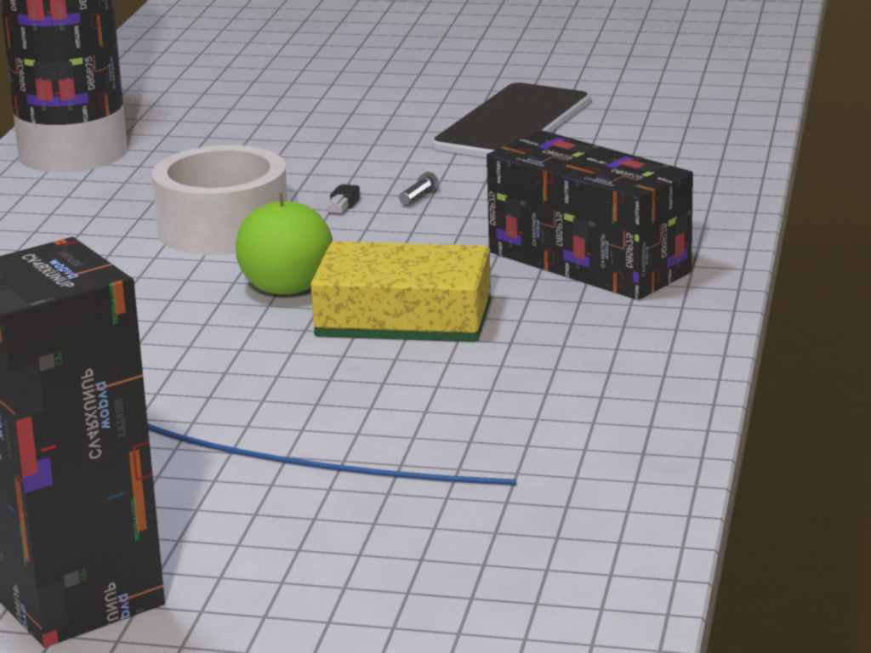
* **camera-to-sponge at 401,292 distance:** 1.5 m
* **depth reading for the box at 590,213:** 1.6 m
* **range the point at 91,603 to the box at 590,213:** 0.5 m
* **the plug at 343,198 depth estimate:** 1.7 m
* **camera-to-point at 67,224 distance:** 1.7 m
* **proximity winner the point at 332,176 vs the point at 356,17:** the point at 332,176
* **the point at 118,295 distance from viewpoint:** 1.2 m
